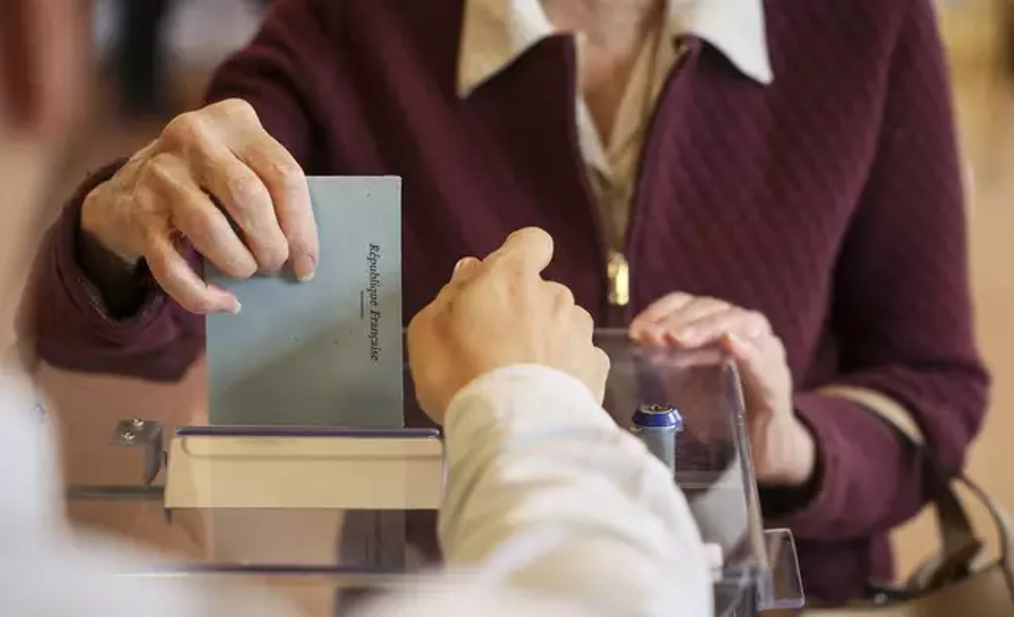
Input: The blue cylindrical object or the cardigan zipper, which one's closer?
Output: The blue cylindrical object is closer to the camera.
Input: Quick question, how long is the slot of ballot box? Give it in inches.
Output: It's about 4.7 inches long.
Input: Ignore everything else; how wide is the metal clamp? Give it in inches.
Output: Approximately 0.9 inches.
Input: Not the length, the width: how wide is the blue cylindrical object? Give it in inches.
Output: I'd put it at 0.8 inches.
